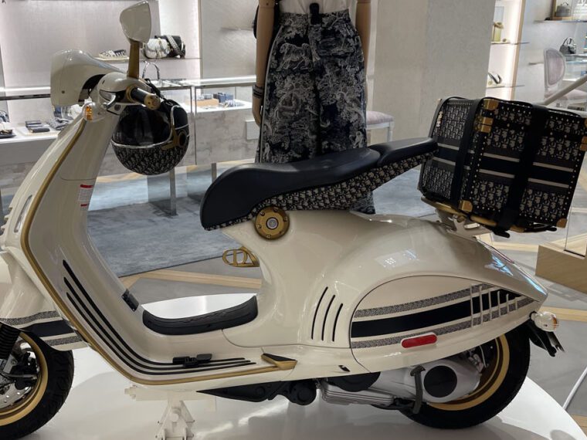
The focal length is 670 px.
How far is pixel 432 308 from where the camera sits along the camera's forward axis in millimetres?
1612

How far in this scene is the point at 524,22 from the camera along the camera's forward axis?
6.08 m

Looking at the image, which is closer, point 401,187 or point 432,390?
point 432,390

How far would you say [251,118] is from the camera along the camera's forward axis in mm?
4207

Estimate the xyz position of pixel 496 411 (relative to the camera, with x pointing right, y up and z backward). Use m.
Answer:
(0.53, -0.50, -1.79)

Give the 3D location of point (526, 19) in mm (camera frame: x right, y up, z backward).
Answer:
(2039, 1760, -6034)

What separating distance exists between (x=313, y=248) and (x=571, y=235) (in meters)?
2.53

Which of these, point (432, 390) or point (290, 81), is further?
point (290, 81)

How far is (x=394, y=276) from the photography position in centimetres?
158

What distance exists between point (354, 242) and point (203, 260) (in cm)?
194

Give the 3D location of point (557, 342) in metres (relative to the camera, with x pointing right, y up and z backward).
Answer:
(0.67, -0.31, -1.74)

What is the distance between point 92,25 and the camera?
5429 millimetres

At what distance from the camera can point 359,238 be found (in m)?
1.65

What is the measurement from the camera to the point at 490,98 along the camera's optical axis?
5.10ft

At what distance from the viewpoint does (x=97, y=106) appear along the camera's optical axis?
1.55 m

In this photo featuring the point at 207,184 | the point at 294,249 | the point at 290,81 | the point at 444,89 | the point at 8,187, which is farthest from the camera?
the point at 444,89

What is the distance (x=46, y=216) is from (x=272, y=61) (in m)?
0.97

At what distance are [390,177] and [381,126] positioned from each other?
3.43m

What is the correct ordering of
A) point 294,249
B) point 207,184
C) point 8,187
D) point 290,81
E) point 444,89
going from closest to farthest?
point 294,249
point 290,81
point 8,187
point 207,184
point 444,89

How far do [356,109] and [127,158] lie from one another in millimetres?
904

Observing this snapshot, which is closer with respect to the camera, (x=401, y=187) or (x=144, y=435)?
(x=144, y=435)

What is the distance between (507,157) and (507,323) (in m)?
0.40

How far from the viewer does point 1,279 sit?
1.53 meters
